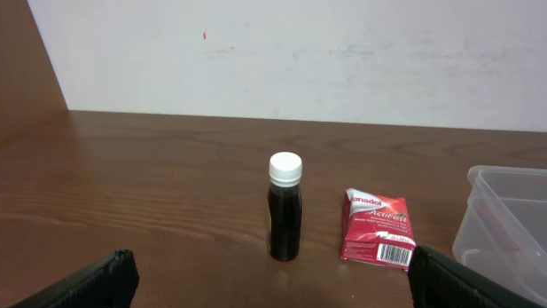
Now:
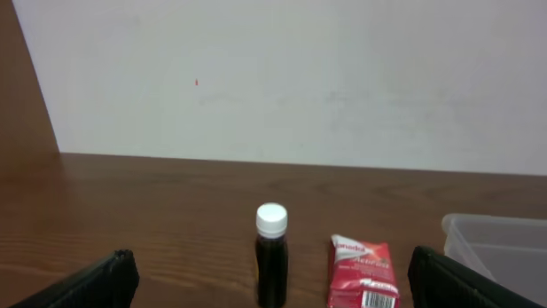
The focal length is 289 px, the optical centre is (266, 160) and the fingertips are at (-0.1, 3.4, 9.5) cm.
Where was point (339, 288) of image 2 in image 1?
[354, 240]
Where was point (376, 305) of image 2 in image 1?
[391, 257]
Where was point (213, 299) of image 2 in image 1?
[225, 250]
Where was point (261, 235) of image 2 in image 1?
[274, 184]
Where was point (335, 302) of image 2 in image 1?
[349, 254]
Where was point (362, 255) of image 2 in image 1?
[378, 208]
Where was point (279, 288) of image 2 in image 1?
[292, 240]
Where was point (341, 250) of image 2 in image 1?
[357, 204]
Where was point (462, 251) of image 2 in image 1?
[490, 205]
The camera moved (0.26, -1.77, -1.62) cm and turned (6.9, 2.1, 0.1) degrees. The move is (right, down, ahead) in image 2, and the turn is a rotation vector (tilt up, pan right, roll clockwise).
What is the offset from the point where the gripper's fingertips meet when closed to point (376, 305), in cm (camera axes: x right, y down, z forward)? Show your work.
In image 1: (391, 257)
Lens distortion: small
Corrected for the turn = (391, 257) rotated by (-6.9, -2.1, -0.1) degrees = (385, 295)
Shift in y = 295 - 305 = -10 px
Pixels from centre = 295 - 160 = 135 px
Depth = (focal length * move down - pixels from centre * move ahead) / shift = (289 * (-1.77) - 135 * (-1.62)) / (-10) = (-511.53 - (-218.7)) / (-10) = -292.83 / (-10) = 29.3 cm
Right of the camera ~ 11.3 cm
Down from the camera ~ 14.9 cm
Offset = (right, down, depth) - fingertips = (11.3, 14.9, 29.3) - (-0.1, 3.4, 9.5) = (11.4, 11.5, 19.8) cm
Between the fingers? no
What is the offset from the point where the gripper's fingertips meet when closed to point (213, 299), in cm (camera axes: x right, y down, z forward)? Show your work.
In image 1: (225, 250)
Lens distortion: small
Corrected for the turn = (225, 250) rotated by (-6.9, -2.1, -0.1) degrees = (212, 291)
Shift in y = 291 - 299 = -8 px, too small to triangulate
Estimated depth ~ 31.6 cm
Right of the camera = (x - centre x) * depth / focal length = (213 - 266) * 31.6 / 289 = -5.8 cm
Down from the camera = (y - centre y) * depth / focal length = (299 - 160) * 31.6 / 289 = 15.2 cm
Offset = (right, down, depth) - fingertips = (-5.8, 15.2, 31.6) - (-0.1, 3.4, 9.5) = (-5.7, 11.8, 22.1) cm
Between the fingers? no
